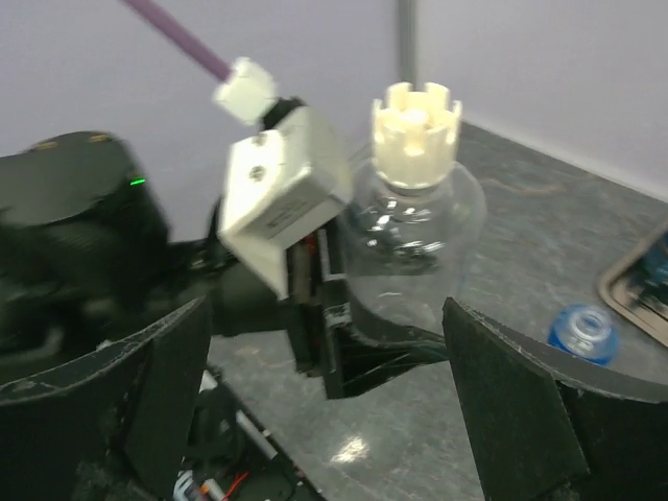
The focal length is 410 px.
Relative to the gripper, the bottle at pixel (411, 223) is on the right.
In the pointing direction, the distance still to close between the jaws and the bottle at pixel (411, 223) is 1.5 inches.
